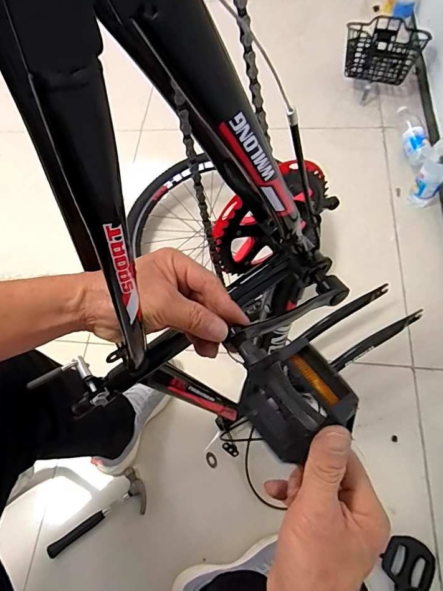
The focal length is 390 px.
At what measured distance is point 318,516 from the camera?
251mm

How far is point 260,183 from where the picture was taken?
0.241m

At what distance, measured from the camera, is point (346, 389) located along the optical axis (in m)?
0.279

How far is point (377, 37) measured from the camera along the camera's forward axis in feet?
4.162

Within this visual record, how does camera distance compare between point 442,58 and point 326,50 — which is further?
point 326,50

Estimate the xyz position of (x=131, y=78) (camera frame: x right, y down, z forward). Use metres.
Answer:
(-0.300, -0.715, 1.304)

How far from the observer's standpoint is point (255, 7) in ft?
5.341

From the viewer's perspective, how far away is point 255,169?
227mm

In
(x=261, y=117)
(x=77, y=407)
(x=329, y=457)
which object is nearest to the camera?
(x=329, y=457)

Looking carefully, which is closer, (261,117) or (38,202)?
(261,117)

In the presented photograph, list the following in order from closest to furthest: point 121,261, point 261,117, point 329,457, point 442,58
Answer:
point 121,261
point 329,457
point 261,117
point 442,58

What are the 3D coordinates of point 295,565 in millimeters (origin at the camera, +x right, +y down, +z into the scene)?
(47, 173, 246)

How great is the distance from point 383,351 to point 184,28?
0.946 meters

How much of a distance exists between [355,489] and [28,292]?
0.291 meters

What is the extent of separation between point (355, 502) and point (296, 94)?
1530mm

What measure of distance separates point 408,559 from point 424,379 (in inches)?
14.43

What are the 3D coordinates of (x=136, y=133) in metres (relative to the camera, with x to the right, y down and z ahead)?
(-0.304, -0.570, 1.382)

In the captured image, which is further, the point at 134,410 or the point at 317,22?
the point at 317,22

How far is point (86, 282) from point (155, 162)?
121.4 centimetres

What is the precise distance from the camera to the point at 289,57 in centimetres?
153.6

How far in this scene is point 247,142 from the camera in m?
0.206

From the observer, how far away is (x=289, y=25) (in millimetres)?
1606

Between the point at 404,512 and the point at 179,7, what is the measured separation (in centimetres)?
92.7
